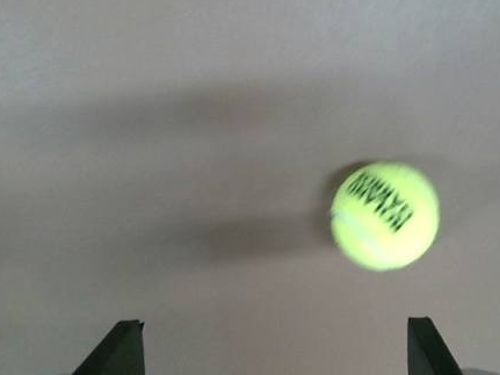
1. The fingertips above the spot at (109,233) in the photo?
No.
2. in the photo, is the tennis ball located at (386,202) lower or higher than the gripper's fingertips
Higher.
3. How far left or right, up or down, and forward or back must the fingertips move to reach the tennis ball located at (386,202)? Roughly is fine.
Right 59 mm, up 25 mm, forward 102 mm.
